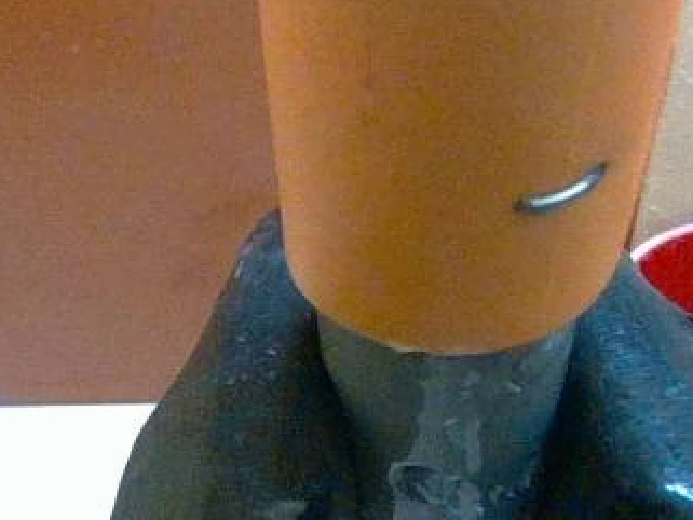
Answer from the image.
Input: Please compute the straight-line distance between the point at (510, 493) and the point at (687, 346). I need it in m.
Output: about 0.019m
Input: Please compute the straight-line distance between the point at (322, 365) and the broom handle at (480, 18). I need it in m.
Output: about 0.029m
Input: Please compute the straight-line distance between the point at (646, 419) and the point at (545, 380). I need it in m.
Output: about 0.008m
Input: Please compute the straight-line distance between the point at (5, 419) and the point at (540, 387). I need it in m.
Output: about 1.046m
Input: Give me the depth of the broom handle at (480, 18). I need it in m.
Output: about 0.054m
